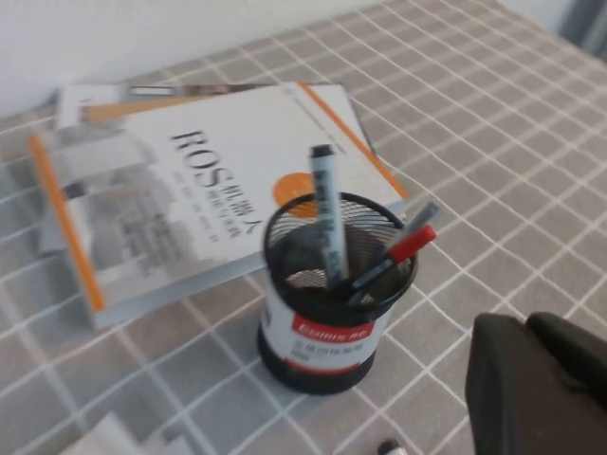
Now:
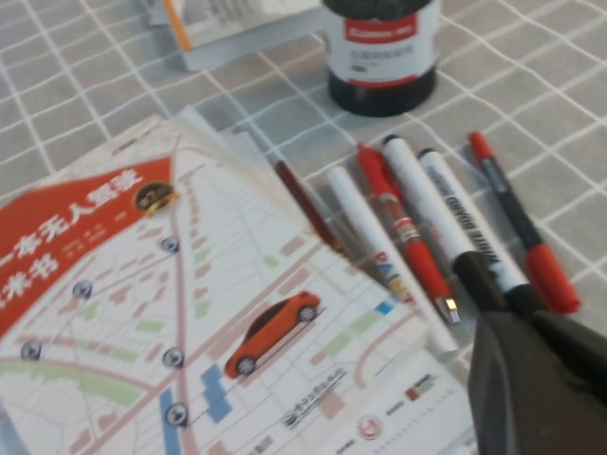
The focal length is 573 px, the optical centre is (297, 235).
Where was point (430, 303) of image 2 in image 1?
out of view
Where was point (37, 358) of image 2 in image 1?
out of view
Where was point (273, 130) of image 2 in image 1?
[216, 429]
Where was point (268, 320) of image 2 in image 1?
out of view
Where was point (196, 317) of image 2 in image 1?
out of view
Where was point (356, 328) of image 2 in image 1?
out of view
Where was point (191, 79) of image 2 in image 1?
[98, 341]
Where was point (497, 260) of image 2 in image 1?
out of view
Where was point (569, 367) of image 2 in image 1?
on the gripper
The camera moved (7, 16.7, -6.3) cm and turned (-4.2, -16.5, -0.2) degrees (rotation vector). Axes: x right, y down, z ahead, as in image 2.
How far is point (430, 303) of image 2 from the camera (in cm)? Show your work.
Match in image 1: out of view, so can't triangulate
Estimated depth ≈ 30.1 cm
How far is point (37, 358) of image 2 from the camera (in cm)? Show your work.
Match in image 1: out of view, so can't triangulate
Estimated depth ≈ 28.7 cm
